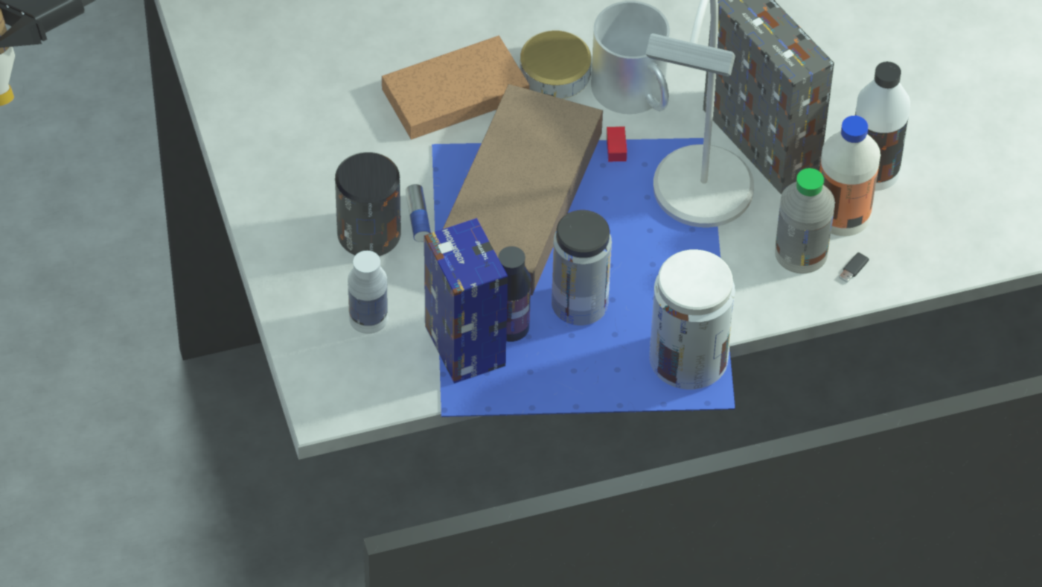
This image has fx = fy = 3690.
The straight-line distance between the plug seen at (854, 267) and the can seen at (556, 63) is 44 cm.
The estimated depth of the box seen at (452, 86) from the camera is 436 cm.
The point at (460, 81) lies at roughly 437 cm from the camera.
